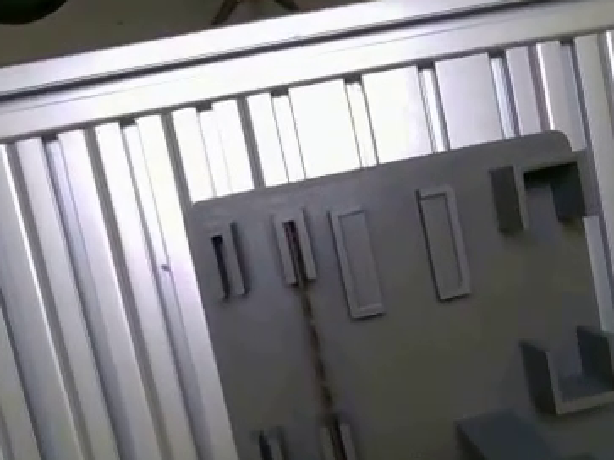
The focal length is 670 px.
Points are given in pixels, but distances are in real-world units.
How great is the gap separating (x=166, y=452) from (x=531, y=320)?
0.209 metres

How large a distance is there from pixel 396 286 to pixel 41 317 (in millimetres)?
185

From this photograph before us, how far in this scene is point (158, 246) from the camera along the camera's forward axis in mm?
355

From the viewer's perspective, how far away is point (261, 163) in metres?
0.356

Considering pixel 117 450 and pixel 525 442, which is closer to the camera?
pixel 525 442

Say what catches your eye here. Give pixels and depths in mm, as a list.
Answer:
- fixture [406, 367]: 349 mm

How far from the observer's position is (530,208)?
0.351m

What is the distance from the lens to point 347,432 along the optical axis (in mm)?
334

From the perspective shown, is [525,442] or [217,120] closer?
[525,442]

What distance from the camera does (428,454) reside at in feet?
1.148

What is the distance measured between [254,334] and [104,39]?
0.931 m

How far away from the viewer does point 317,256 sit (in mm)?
346

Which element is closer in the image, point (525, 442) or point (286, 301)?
point (525, 442)

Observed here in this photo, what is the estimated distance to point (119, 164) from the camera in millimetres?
355

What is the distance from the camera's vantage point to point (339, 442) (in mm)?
338

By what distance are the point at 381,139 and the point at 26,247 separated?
192 mm

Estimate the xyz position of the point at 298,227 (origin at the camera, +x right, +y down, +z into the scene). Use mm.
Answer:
(-4, -1, 330)

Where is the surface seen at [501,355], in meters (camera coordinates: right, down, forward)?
(0.105, 0.068, 0.350)
